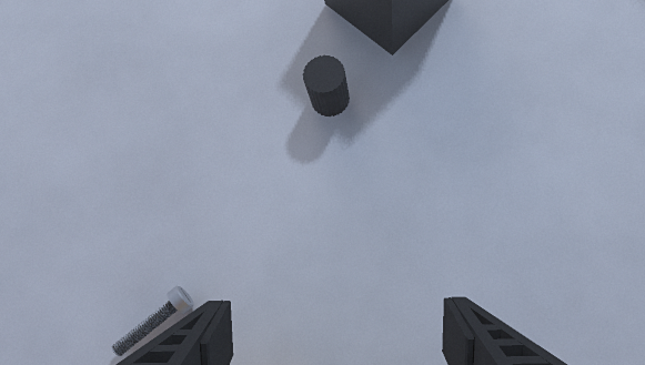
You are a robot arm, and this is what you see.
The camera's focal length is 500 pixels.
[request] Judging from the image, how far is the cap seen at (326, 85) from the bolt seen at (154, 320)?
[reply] About 12.2 centimetres.
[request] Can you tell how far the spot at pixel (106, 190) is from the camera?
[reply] About 24.1 centimetres.
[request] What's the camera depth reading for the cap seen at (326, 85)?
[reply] About 21.6 centimetres.
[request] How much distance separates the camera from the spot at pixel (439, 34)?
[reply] About 24.3 centimetres.
